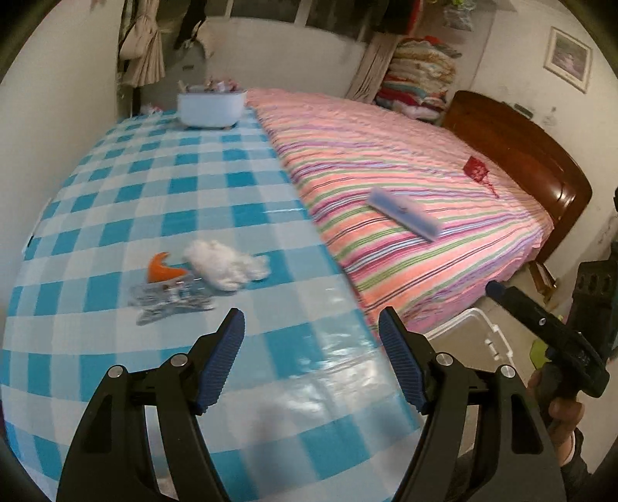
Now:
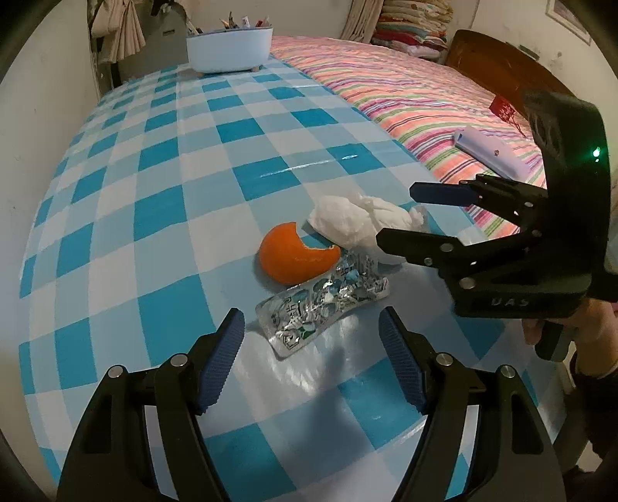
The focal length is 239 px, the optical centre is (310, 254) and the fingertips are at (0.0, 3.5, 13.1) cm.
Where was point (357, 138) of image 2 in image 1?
[264, 198]
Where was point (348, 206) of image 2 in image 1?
[203, 248]
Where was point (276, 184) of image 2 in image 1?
[182, 228]
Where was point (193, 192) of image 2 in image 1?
[137, 225]
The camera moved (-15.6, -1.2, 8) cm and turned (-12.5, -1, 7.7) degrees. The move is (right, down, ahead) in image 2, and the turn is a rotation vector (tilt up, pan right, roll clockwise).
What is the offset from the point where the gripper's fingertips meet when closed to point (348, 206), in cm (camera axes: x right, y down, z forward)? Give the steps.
Match in image 1: (203, 248)
Lens distortion: too large to triangulate
Estimated depth: about 18.2 cm
Right of the camera = (x - centre x) * depth / focal length = (348 - 310) * 18.2 / 239 = 2.9 cm
Down from the camera = (y - centre y) * depth / focal length = (206 - 254) * 18.2 / 239 = -3.7 cm
From the fingertips = (right, down, depth) - fingertips = (2.9, -3.7, 18.2) - (0.0, 3.5, 13.1) = (2.9, -7.2, 5.1) cm
Between the fingers? no
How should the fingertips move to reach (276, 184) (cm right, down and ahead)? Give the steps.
Match in image 1: (182, 228)
Lens distortion: too large to triangulate
Estimated depth: about 22.5 cm
Right of the camera: about -3.3 cm
Down from the camera: about -6.8 cm
From the fingertips = (right, down, depth) - fingertips = (-3.3, -6.8, 22.5) - (0.0, 3.5, 13.1) = (-3.3, -10.3, 9.4) cm
Between the fingers? no
